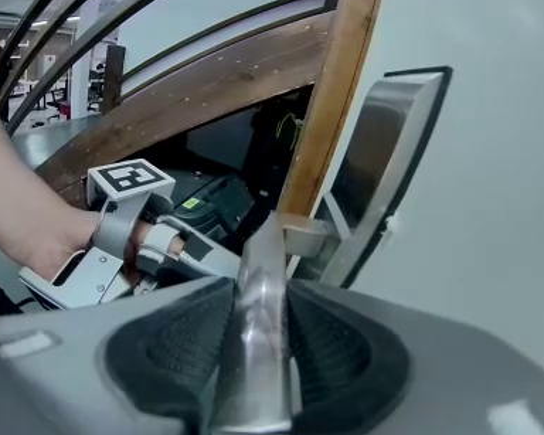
(1) So how much further back is point (174, 194) than the door handle at (265, 238), then? Roughly is fine.
Solution: 58 cm
(2) Does point (438, 216) or point (190, 145) sit farther from the camera?
Solution: point (190, 145)
(3) Which is closer: point (292, 136), point (420, 264)?
Solution: point (420, 264)
(4) I'd like the distance from the camera to point (424, 274). Roughly is fine.
Solution: 7 cm
(5) the camera and point (148, 142) more than 100 cm apart? Return a boolean.
Solution: false
(6) Estimate the true distance between point (190, 145) and the door handle at (265, 238). Roughly is fine.
Solution: 133 cm
(7) Find the distance between point (420, 264) and point (148, 142). Roughly is fine.
Solution: 85 cm
